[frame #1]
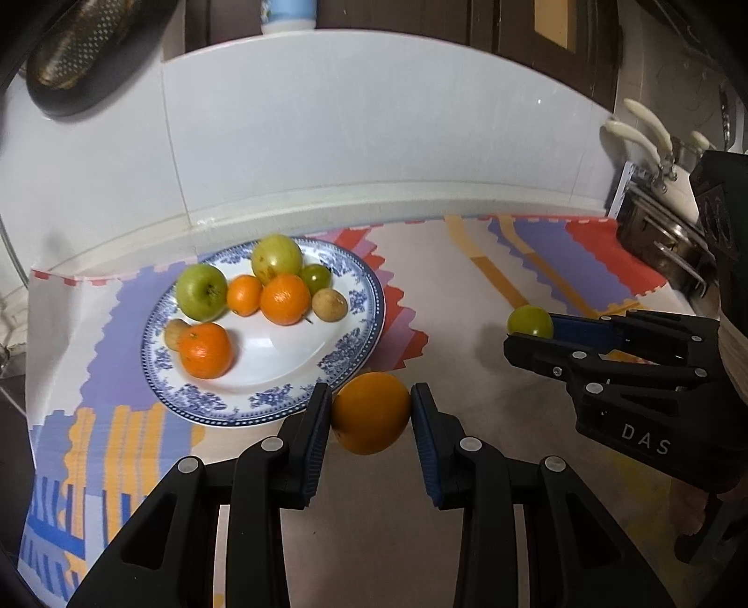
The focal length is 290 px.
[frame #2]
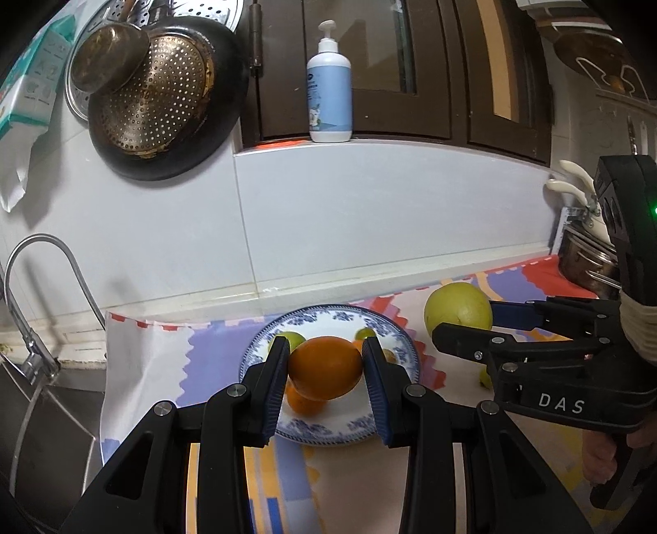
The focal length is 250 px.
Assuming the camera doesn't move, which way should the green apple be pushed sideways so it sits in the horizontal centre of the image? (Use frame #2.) left
